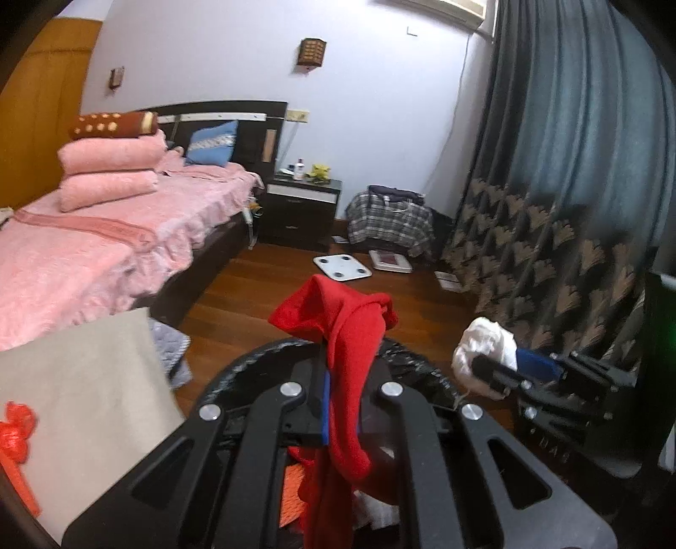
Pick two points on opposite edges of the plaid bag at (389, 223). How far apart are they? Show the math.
Actual span ≈ 66.2 cm
Edge pixels: (346, 214), (432, 233)
Span in the image = √((432 − 346)² + (233 − 214)²) = 88 px
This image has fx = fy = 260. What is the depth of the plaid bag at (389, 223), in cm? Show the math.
Distance = focal length × actual span / span in the image = 260 × 66.2 / 88 = 195.6 cm
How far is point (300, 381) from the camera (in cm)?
8.7
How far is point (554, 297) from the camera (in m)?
0.822
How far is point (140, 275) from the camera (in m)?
0.671
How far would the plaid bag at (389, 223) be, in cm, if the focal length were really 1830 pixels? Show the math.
Distance = focal length × actual span / span in the image = 1830 × 66.2 / 88 = 1376.7 cm
